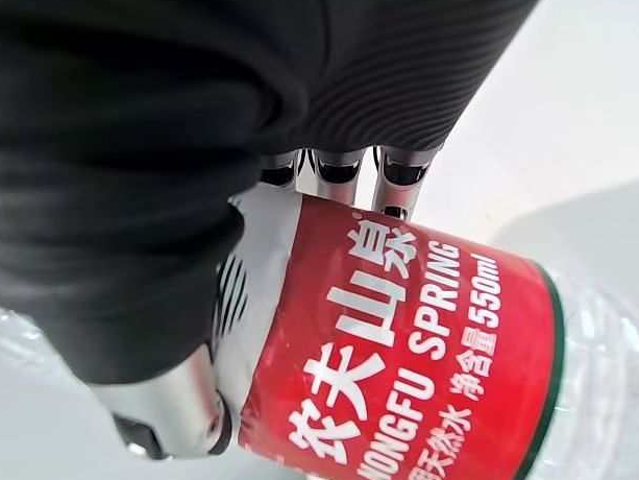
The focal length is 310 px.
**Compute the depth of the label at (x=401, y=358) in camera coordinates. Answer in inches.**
approx. 3.3 in

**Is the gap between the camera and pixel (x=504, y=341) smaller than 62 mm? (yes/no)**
no

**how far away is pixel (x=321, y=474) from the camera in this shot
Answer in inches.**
approx. 3.5 in

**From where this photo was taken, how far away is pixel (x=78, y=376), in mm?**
approx. 63 mm

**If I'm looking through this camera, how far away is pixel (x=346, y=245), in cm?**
approx. 9.3 cm

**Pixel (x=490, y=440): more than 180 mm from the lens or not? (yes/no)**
no

